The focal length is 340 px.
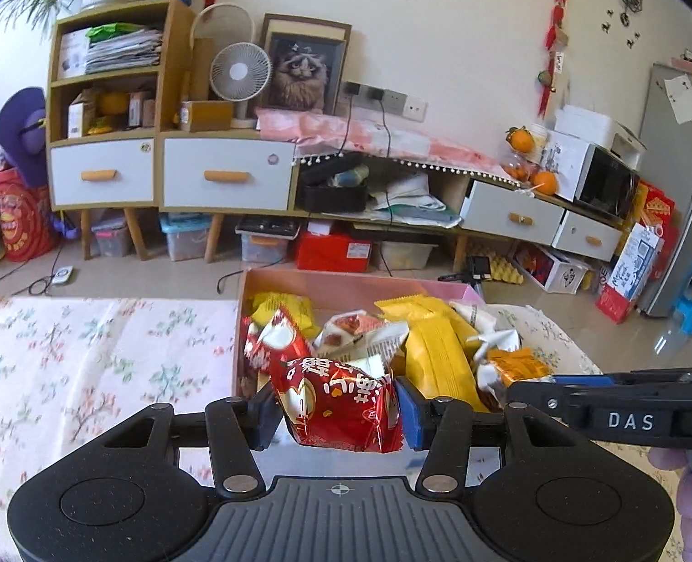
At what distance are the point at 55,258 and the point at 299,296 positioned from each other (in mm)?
1086

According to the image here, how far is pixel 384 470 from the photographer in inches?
7.57

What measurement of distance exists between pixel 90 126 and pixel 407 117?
108.6cm

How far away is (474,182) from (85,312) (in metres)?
1.076

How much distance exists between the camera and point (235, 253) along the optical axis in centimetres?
108.2

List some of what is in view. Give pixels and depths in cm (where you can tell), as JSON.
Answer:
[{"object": "pink cardboard box", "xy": [354, 282], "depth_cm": 35.1}, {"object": "fridge", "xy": [678, 170]}, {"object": "fan", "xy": [240, 74], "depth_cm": 82.7}, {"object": "low wooden cabinet", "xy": [227, 175], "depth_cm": 85.7}, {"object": "floral cloth", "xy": [90, 353], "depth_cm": 23.9}, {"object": "red foil snack packet", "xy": [341, 405], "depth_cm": 12.4}]

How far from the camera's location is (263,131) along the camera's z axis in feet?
2.759

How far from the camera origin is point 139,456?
5.9cm

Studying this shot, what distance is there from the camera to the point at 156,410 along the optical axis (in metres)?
0.083

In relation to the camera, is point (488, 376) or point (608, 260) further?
point (608, 260)

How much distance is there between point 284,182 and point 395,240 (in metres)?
0.412

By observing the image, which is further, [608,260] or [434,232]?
[608,260]

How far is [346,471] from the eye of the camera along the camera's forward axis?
186 millimetres

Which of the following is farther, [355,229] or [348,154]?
[355,229]

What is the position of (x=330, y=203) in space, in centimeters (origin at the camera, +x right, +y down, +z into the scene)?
(-4.4, -22.6, 97.1)

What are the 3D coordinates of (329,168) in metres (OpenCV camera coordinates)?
(-0.044, -0.313, 0.913)

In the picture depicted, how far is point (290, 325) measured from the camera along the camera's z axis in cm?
21.9

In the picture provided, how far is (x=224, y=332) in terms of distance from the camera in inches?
11.98
